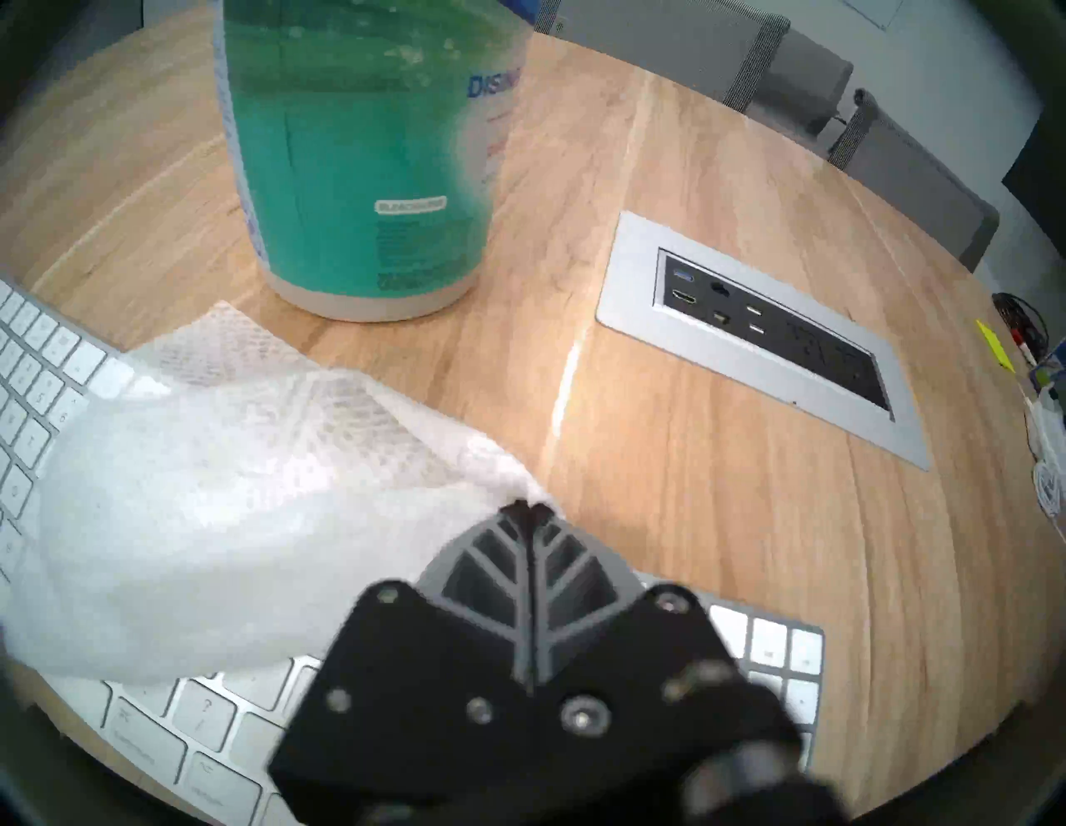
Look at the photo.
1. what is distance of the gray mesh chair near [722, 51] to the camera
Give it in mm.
597
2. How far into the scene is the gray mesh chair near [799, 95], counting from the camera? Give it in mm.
1535
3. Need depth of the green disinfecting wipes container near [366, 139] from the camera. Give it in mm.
104
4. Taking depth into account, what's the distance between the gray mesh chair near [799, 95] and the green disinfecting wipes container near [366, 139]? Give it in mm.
2356
